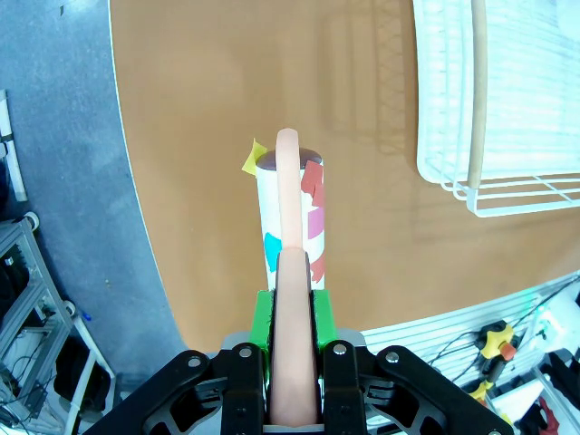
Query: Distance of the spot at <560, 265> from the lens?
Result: I'd say 54.9 cm.
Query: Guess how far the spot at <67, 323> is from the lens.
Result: 129.5 cm.
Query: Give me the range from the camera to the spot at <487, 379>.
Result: Maybe 79.3 cm.
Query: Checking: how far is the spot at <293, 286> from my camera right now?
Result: Maybe 13.7 cm.
